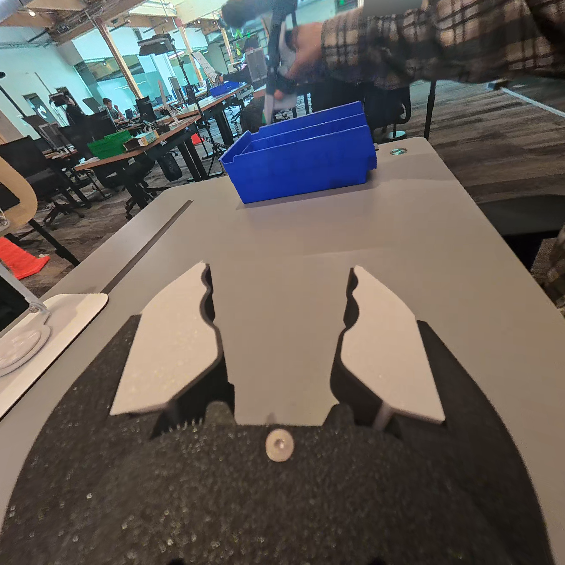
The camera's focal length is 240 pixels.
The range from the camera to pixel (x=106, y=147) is 77.0 inches.
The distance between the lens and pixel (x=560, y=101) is 86.8 inches.
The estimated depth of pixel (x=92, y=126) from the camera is 106.4 inches.
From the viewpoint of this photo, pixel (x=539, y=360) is 7.2 inches away.
